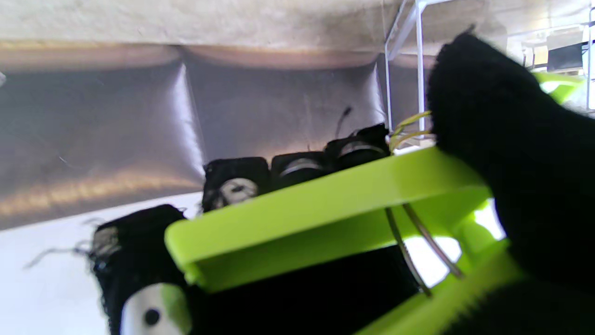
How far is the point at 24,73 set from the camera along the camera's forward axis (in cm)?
31.9

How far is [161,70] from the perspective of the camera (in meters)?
0.388

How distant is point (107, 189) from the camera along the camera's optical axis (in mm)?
346

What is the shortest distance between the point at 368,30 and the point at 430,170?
16.61 inches

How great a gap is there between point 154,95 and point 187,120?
0.194 ft

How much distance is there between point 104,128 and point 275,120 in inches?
10.04

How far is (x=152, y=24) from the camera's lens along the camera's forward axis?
1.033 ft

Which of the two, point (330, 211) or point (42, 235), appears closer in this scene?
point (330, 211)

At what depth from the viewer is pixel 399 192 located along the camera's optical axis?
6.7 cm

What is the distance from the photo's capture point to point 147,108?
375mm

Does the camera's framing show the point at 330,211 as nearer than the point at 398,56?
Yes

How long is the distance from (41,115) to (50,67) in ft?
0.217

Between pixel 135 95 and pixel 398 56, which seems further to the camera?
pixel 398 56

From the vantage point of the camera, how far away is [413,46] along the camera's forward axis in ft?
1.494

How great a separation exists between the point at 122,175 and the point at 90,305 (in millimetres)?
166

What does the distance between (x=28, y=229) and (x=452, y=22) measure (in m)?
0.626

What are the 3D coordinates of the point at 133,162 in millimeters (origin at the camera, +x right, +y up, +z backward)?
(-235, 6, -362)

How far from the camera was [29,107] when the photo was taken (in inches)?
12.59

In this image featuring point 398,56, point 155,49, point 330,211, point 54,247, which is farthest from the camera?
point 398,56

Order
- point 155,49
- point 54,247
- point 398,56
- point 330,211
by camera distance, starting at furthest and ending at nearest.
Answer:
1. point 398,56
2. point 155,49
3. point 54,247
4. point 330,211

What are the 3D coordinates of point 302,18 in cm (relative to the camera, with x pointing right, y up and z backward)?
(0.8, 20.2, -34.5)

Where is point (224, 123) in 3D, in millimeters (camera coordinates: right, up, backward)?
(-118, 71, -412)

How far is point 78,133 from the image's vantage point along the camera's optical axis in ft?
1.115
